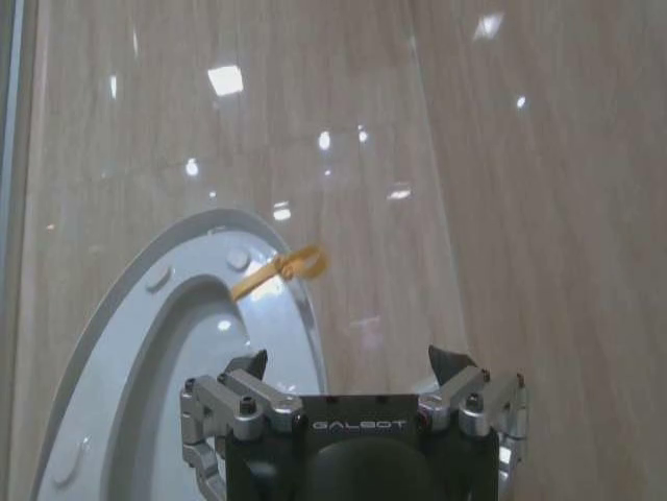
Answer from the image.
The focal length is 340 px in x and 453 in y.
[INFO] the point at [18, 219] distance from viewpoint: 32.5 inches
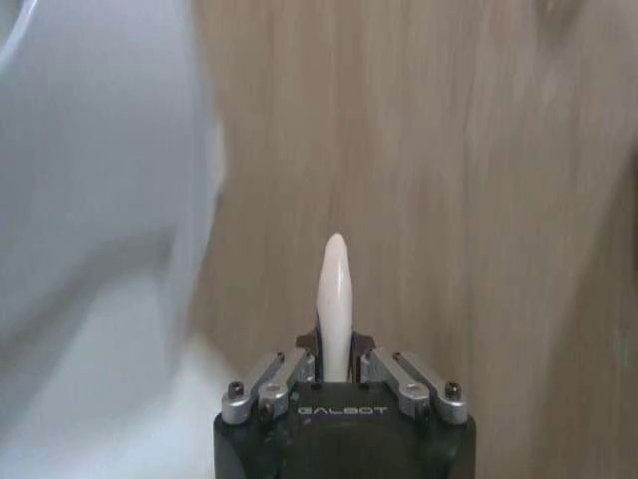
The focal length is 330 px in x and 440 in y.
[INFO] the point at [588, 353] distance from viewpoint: 13.9 inches
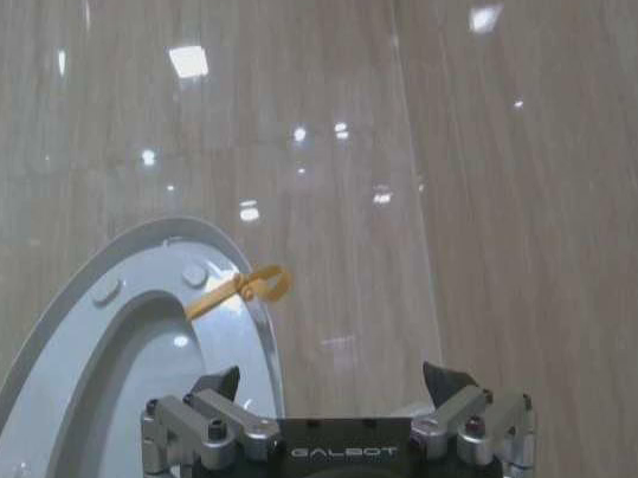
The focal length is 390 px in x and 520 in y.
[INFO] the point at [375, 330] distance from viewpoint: 29.8 inches
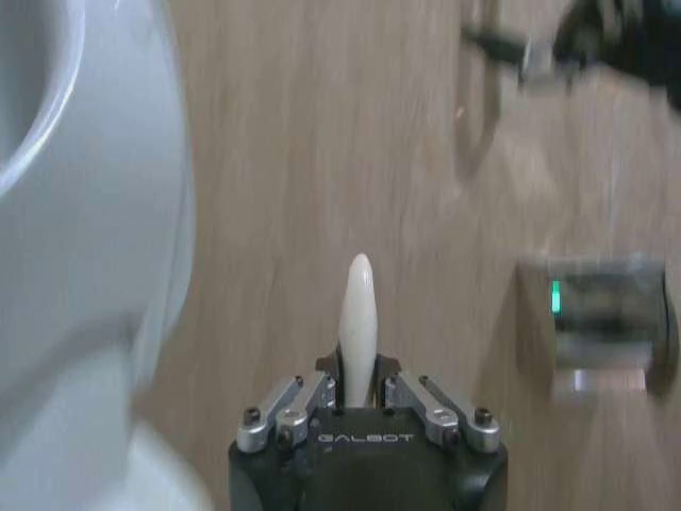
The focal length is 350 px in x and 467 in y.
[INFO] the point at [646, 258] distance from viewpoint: 18.1 inches
